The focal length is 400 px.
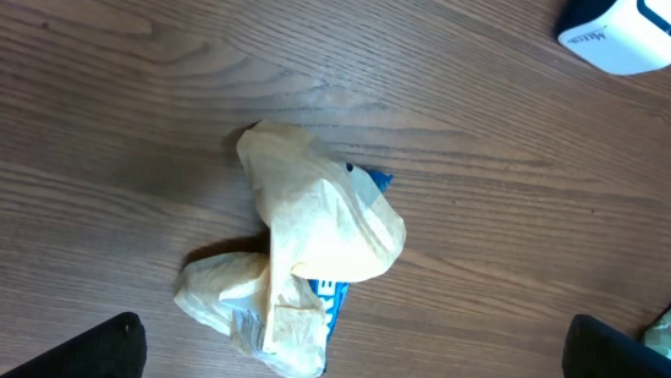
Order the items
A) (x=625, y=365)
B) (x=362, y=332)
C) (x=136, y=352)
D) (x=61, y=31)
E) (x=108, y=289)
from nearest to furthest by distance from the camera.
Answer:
(x=625, y=365), (x=136, y=352), (x=61, y=31), (x=108, y=289), (x=362, y=332)

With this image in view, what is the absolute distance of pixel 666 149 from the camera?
0.421 meters

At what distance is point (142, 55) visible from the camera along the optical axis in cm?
28.6

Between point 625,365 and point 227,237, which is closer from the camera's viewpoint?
point 625,365

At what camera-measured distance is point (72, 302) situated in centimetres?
31.7

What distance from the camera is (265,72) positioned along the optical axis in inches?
12.14

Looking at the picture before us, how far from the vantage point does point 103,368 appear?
0.080 meters

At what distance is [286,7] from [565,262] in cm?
38.3

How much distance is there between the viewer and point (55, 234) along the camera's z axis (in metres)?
0.302

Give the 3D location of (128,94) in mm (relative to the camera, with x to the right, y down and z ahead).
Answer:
(-149, -68, 291)

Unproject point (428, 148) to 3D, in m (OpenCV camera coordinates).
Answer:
(0.084, -0.036, 0.355)

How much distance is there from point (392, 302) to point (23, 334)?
30.9 centimetres

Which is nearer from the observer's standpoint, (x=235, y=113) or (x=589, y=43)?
(x=235, y=113)

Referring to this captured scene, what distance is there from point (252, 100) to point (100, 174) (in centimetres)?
12.5

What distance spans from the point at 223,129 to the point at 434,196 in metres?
0.195

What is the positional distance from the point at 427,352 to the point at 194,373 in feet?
0.754

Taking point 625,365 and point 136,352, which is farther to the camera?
point 136,352

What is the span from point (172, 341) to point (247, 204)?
0.138m

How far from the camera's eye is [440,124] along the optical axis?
35.2 centimetres

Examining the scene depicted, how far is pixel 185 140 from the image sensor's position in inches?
12.07

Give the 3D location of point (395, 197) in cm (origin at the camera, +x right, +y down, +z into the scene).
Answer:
(5.4, 0.8, 35.9)

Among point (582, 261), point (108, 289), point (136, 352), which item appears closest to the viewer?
point (136, 352)

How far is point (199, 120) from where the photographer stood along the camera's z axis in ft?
1.004
